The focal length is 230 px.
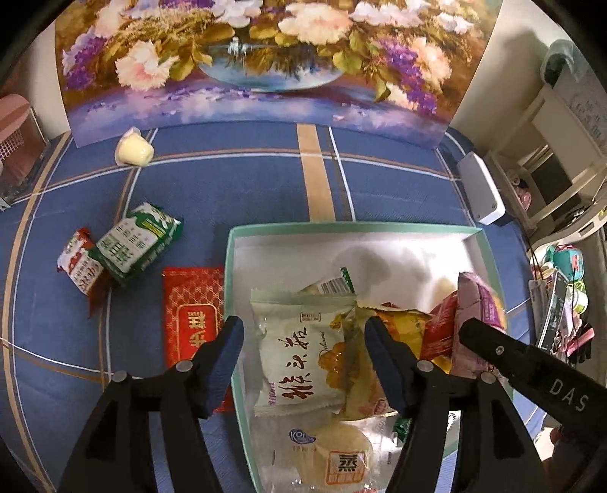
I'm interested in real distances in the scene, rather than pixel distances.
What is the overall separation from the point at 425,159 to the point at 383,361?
1.093 feet

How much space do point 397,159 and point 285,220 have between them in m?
0.19

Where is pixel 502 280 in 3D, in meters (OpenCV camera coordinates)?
(0.297, 0.031, 0.250)

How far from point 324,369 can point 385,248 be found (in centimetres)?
13.5

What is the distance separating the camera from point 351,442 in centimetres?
11.6

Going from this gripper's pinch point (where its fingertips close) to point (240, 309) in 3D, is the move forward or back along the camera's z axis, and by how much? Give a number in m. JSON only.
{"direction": "forward", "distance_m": 0.041}

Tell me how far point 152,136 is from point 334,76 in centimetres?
24.1

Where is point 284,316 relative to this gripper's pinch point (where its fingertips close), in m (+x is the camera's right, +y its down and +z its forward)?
(-0.011, 0.000, 0.009)

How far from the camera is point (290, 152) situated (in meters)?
0.25

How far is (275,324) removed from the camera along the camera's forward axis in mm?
138

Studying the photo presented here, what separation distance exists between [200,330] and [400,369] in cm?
13.9

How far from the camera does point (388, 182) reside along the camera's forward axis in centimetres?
26.0

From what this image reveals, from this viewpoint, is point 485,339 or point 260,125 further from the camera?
point 260,125

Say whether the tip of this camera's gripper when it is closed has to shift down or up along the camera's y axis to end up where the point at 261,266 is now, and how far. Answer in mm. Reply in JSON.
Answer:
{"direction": "up", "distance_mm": 29}

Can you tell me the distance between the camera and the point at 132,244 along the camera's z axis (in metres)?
0.14

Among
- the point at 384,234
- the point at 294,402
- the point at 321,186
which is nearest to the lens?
the point at 294,402

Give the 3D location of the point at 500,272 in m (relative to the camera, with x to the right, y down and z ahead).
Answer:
(0.295, 0.018, 0.254)

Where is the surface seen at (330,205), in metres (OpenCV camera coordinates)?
(0.028, -0.054, 0.229)

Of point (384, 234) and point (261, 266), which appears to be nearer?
point (261, 266)

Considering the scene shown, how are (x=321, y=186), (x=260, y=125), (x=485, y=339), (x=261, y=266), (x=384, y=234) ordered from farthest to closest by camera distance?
(x=260, y=125) → (x=321, y=186) → (x=384, y=234) → (x=261, y=266) → (x=485, y=339)

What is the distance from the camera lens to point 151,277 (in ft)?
0.56

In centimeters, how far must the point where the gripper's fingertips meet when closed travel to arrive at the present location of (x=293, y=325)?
1.1

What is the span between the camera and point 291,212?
0.716 ft

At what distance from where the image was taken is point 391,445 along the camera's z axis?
5.93 inches

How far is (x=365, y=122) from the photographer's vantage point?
27.5 centimetres

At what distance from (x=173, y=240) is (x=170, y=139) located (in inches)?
5.91
